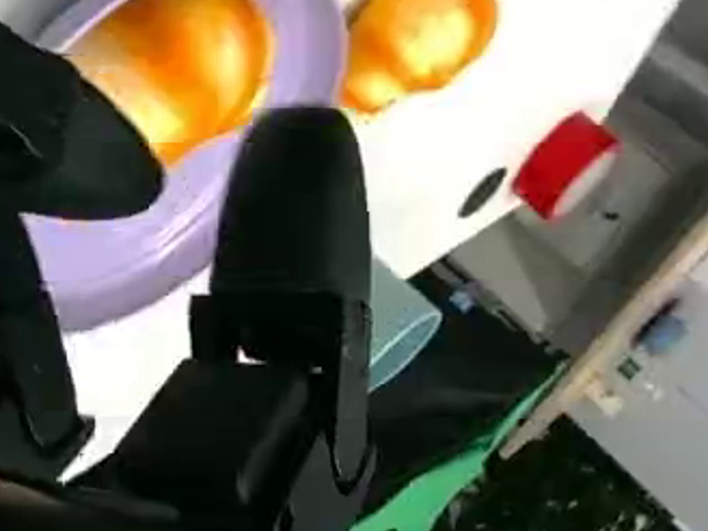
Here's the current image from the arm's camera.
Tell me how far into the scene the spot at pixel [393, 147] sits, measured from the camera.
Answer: Looks like 0.577 m.
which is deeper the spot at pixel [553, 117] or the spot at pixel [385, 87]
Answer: My answer is the spot at pixel [553, 117].
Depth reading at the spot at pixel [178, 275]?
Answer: Around 0.428 m.
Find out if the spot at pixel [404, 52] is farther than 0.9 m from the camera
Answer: No
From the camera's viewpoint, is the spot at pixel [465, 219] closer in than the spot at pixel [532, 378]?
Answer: Yes
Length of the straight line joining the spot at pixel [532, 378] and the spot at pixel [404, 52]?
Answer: Best guess: 0.939 m.
